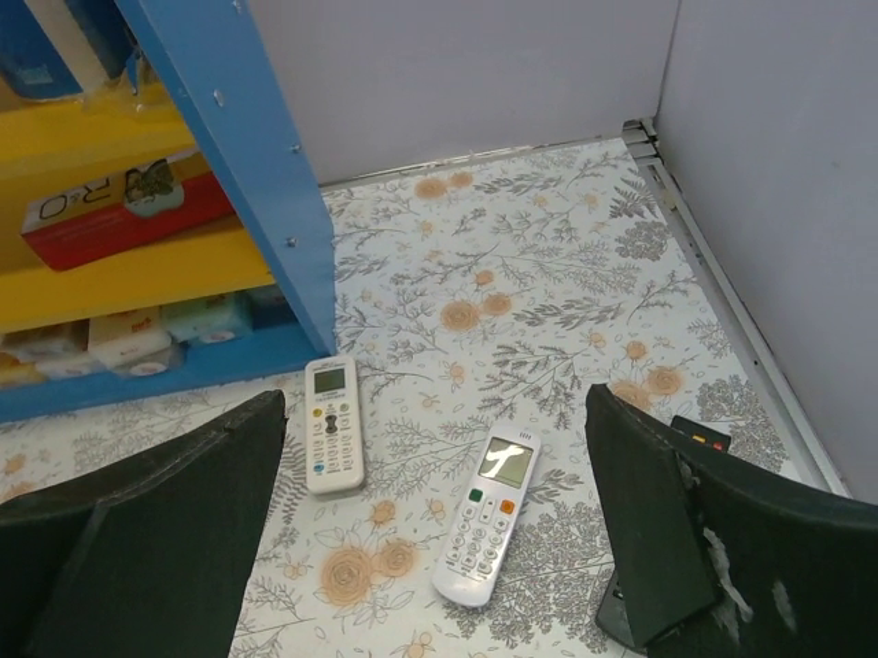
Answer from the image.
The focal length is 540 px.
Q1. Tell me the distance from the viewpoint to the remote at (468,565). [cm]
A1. approx. 39.9 centimetres

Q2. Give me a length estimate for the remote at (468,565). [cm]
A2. approx. 14.3 centimetres

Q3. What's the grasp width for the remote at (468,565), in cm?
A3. approx. 4.3 centimetres

